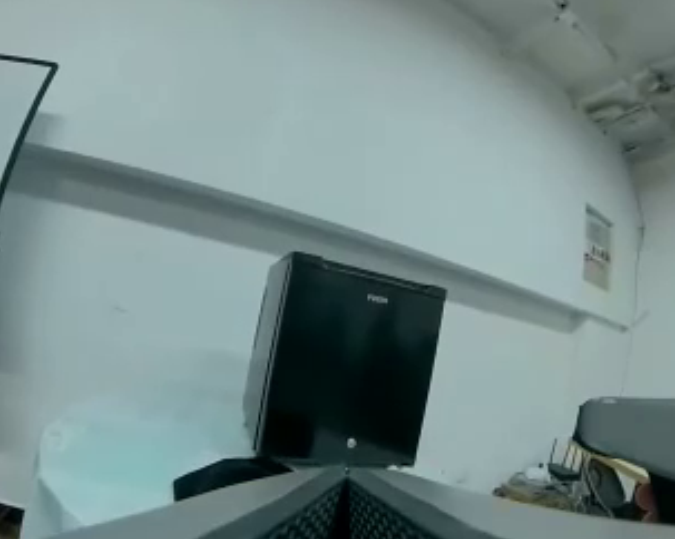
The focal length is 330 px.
A straight line from the surface at <658, 290> to the surface at <87, 279> would be 366 centimetres long.
A straight line from the surface at <540, 297> to the surface at <232, 379> would be 174 centimetres long.
A straight line from the surface at <377, 261> to the surface at <362, 154> would be 47 centimetres long.
The depth of the surface at <232, 379> is 123 centimetres.
Looking through the camera, the surface at <87, 279> is about 108 centimetres away.
The surface at <613, 199> sits 222 centimetres from the camera.
Of the surface at <658, 290> and the surface at <362, 154>, the shallower in depth is the surface at <362, 154>.
Comparing the surface at <540, 297> with the surface at <377, 261>, the object at greater depth is the surface at <540, 297>.
